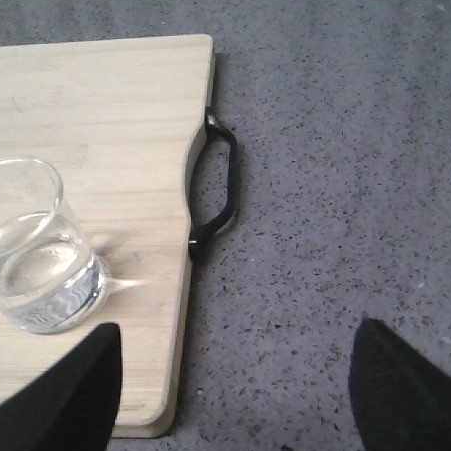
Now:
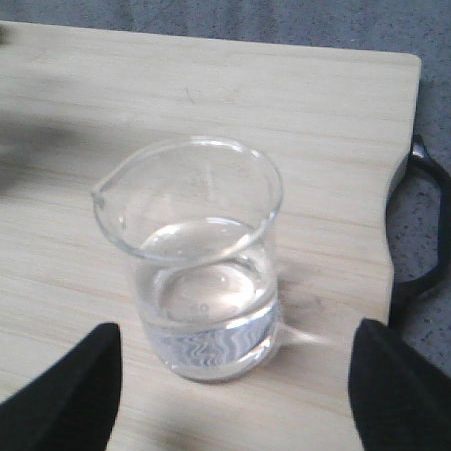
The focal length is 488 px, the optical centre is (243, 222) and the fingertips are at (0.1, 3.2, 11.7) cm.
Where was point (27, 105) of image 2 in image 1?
out of view
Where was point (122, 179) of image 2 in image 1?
out of view
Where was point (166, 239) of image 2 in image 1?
out of view
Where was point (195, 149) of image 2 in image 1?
out of view
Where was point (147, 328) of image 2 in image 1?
[0, 307]
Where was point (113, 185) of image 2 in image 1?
out of view
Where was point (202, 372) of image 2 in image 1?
[50, 327]
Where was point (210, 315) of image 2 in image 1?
[46, 284]
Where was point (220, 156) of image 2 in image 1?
[13, 170]
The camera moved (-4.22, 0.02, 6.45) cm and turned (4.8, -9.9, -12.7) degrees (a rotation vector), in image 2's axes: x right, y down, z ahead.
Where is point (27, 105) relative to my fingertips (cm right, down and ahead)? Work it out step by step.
In image 1: out of view, so can't triangulate
Depth: about 29.0 cm
Right of the camera = (x - centre x) * depth / focal length = (27 - 243) * 29.0 / 488 = -12.8 cm
Down from the camera = (y - centre y) * depth / focal length = (105 - 222) * 29.0 / 488 = -7.0 cm
From the fingertips = (right, down, depth) - fingertips = (-12.8, -7.0, 29.0) - (0.1, 3.2, 11.7) = (-12.9, -10.2, 17.3) cm
Would the fingertips close on that exact spot? no
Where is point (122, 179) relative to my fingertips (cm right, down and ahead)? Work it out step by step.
In image 1: out of view, so can't triangulate
Depth: about 13.8 cm
Right of the camera = (x - centre x) * depth / focal length = (122 - 243) * 13.8 / 488 = -3.4 cm
Down from the camera = (y - centre y) * depth / focal length = (179 - 222) * 13.8 / 488 = -1.2 cm
From the fingertips = (right, down, depth) - fingertips = (-3.4, -1.2, 13.8) - (0.1, 3.2, 11.7) = (-3.5, -4.4, 2.1) cm
Would the fingertips close on that exact spot? no
